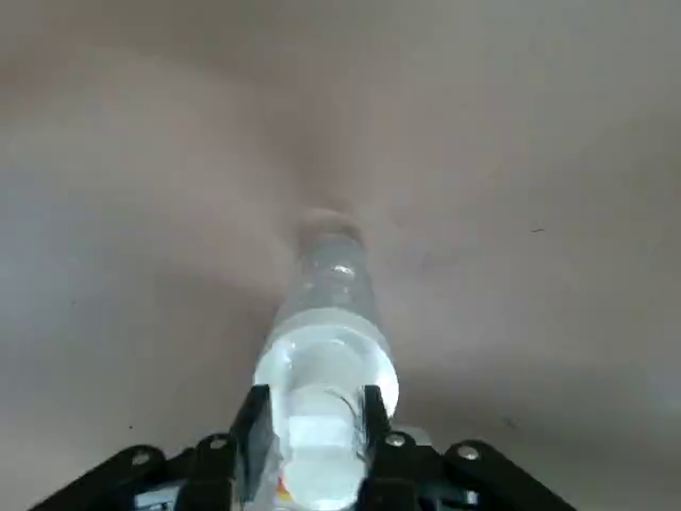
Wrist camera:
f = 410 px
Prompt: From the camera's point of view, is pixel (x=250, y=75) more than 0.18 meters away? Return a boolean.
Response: true

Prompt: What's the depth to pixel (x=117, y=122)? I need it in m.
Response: 0.357 meters

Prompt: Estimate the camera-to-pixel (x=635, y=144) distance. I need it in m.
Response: 0.365 meters

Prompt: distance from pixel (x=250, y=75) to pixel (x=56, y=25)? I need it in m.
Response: 0.162 meters

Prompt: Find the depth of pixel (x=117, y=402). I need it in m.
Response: 0.423 meters

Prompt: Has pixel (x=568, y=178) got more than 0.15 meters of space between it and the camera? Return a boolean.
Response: true

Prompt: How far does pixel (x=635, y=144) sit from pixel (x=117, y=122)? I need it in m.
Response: 0.459 meters

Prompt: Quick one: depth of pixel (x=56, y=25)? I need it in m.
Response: 0.338 meters

